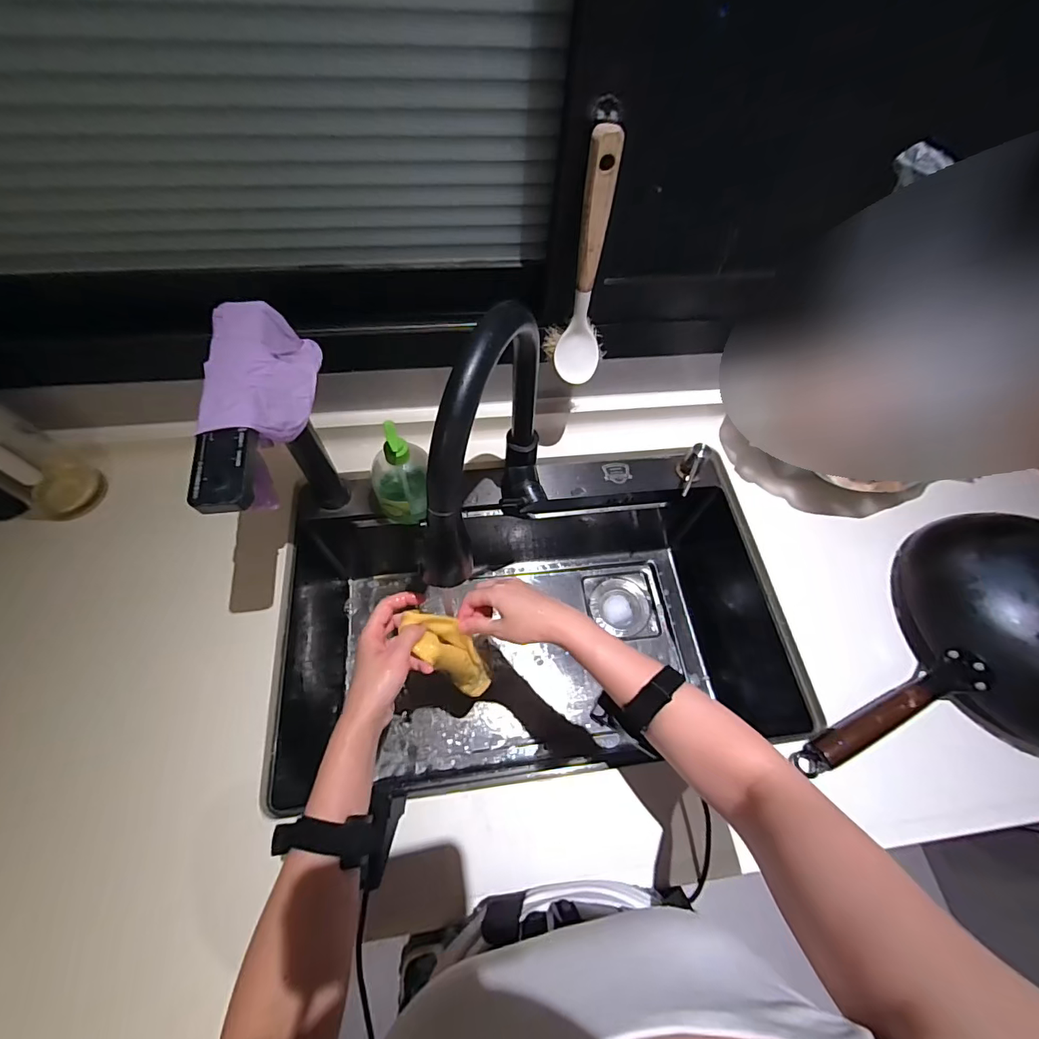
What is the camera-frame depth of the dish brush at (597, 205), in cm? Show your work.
Edges: (600, 121), (571, 385)
Real size across the line of sight ≈ 27.9 cm
Apparent size = √((600 − 571)² + (385 − 121)²) = 266 px
Focal length ≈ 460 px
Distance from the camera = focal length × real size / apparent size = 460 × 27.9 / 266 = 48.2 cm
